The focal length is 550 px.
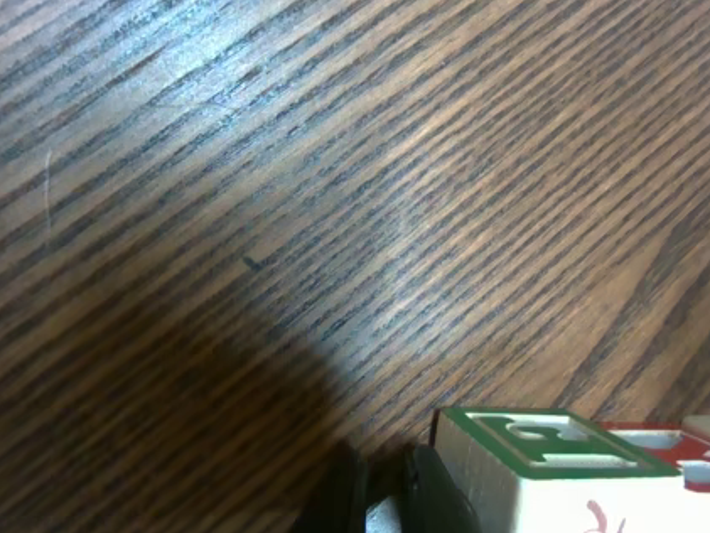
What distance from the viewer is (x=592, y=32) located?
101mm

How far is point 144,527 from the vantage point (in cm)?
8.9

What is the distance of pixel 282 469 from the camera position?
94mm

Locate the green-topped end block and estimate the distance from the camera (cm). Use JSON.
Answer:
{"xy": [560, 446], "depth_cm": 8.8}

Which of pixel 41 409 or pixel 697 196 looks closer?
pixel 41 409

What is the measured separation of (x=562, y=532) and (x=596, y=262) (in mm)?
53

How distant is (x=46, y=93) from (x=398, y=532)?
0.305 feet

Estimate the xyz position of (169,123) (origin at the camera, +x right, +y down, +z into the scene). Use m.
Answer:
(-0.028, -0.021, 0.084)

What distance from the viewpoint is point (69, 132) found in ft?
0.264

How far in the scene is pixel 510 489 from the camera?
7.7 cm

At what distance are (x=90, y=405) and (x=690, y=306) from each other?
117mm

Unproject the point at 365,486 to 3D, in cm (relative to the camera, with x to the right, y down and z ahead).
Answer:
(0.2, 3.8, 9.4)

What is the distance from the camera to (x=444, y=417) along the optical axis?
0.323ft

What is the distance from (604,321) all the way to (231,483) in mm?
77

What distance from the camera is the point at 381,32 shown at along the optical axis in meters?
0.091

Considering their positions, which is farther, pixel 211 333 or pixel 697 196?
pixel 697 196

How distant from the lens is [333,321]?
94 mm

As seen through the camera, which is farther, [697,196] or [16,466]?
[697,196]
